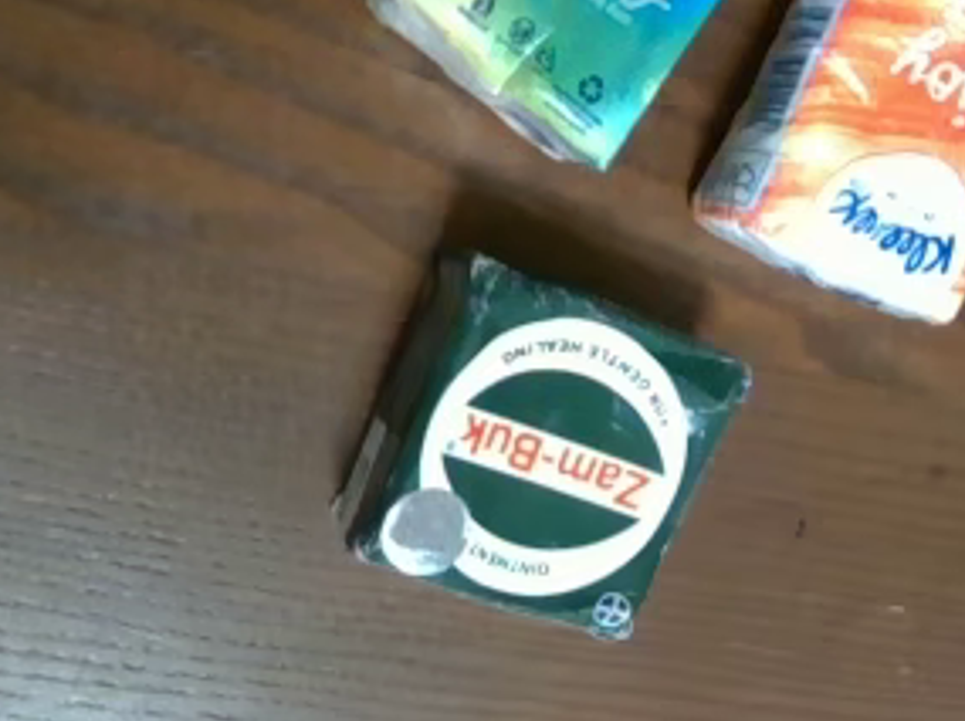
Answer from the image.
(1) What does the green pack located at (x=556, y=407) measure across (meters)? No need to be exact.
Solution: Approximately 0.06 m.
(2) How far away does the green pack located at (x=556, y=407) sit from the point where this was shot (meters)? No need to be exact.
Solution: Approximately 0.21 m.
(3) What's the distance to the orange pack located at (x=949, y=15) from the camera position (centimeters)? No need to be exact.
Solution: Approximately 20 cm.
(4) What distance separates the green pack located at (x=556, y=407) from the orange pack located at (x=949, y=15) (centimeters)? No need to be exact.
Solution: Approximately 10 cm.
